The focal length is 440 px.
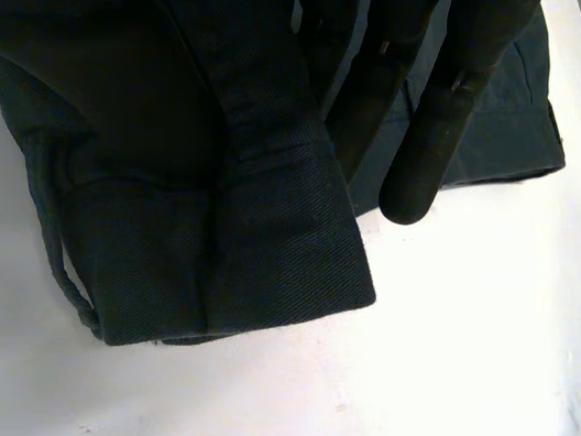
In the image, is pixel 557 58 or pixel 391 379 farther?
pixel 557 58

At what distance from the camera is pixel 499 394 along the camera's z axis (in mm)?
258

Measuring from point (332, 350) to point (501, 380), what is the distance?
13.2 cm

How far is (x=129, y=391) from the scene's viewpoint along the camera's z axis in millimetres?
140

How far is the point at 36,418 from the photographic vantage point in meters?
0.125

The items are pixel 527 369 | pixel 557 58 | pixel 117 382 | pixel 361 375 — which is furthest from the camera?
pixel 557 58

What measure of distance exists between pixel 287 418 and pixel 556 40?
0.482 meters

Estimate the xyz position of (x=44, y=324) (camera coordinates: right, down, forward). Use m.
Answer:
(-0.076, 0.033, 0.130)

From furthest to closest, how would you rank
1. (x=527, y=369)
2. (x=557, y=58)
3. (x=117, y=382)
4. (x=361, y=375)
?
(x=557, y=58)
(x=527, y=369)
(x=361, y=375)
(x=117, y=382)

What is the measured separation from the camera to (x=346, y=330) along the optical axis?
0.197 metres

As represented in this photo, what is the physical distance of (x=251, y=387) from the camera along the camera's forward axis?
0.166 m

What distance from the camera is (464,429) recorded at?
23.6 cm

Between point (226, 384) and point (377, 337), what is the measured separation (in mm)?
81

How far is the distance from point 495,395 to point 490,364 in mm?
17

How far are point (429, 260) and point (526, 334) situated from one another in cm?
10.5

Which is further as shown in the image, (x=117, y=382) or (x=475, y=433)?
(x=475, y=433)

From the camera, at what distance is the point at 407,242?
0.230 m

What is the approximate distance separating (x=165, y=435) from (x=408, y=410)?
0.122 metres

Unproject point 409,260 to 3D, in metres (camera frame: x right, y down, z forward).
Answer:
(0.062, 0.022, 0.229)

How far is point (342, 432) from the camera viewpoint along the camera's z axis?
18.8 cm

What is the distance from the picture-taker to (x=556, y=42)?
459 millimetres

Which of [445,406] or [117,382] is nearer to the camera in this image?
[117,382]

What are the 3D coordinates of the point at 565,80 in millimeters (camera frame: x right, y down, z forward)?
(281, -141, 450)
